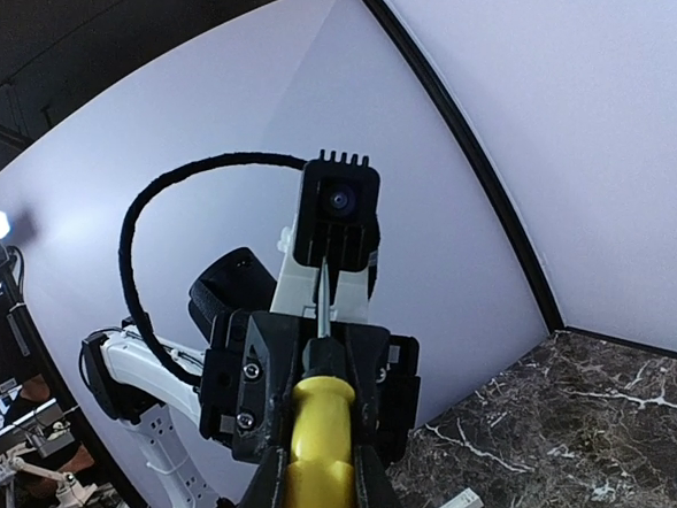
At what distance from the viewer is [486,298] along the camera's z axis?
787mm

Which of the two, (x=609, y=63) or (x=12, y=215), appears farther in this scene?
(x=12, y=215)

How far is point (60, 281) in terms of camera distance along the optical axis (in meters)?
0.68

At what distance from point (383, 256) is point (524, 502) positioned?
502 mm

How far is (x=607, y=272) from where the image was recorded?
574 millimetres

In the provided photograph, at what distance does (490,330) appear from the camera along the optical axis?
785 millimetres

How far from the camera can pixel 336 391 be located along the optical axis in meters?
0.10

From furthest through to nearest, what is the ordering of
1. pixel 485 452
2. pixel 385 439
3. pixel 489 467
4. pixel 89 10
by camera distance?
pixel 89 10 → pixel 485 452 → pixel 489 467 → pixel 385 439

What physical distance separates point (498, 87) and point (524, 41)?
5.05 inches

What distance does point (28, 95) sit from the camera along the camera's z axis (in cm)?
238.8

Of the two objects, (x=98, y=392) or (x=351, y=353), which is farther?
(x=98, y=392)

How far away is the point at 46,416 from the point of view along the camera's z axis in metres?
0.72

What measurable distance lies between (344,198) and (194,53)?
0.74 meters

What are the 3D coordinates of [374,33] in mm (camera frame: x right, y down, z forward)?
(83, -486, 778)

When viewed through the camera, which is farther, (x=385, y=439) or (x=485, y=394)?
(x=485, y=394)

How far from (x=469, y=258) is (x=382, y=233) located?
0.633ft

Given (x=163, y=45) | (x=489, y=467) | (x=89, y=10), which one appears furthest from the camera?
(x=163, y=45)

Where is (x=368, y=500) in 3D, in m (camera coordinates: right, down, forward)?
(0.006, 0.048, 0.067)

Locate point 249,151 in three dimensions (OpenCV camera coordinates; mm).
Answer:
(-170, -200, 734)

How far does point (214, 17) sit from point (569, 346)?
3.42 meters

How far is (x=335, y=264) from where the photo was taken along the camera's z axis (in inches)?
7.23

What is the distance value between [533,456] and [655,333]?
11.72 inches

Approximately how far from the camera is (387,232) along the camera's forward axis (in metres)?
0.76
